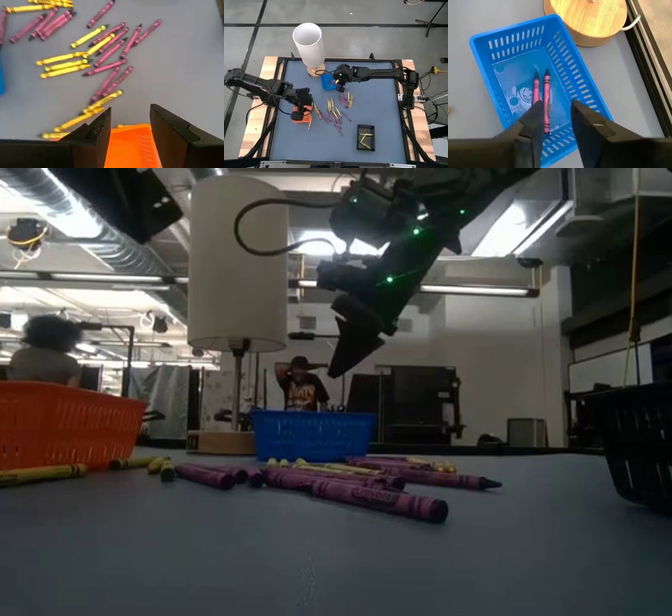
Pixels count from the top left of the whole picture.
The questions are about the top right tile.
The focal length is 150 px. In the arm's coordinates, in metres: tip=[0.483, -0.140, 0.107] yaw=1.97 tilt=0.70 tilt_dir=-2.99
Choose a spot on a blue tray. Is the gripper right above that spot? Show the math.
Blue tray: pixel (514, 39)
Going straight down, the gripper lands at: (532, 120)
Error right in the picture ≈ -0.033 m
Error up in the picture ≈ 0.094 m
Picture right, in the arm's axes = (cos(yaw), sin(yaw)) = (cos(1.97), sin(1.97)) = (-0.389, 0.921)
Picture up, in the arm's axes = (-sin(yaw), cos(yaw)) = (-0.921, -0.389)
Move = error right * picture right + error up * picture up = -0.033 * (-0.389, 0.921) + 0.094 * (-0.921, -0.389) = (-0.074, -0.067) m
Goal = tip + move = (0.483, -0.140) + (-0.074, -0.067) = (0.409, -0.207) m
Length of the move = sqrt((-0.074)^2 + (-0.067)^2) = 0.100 m
Lined up (within 0.02 m)? 0.100 >= 0.02, so no
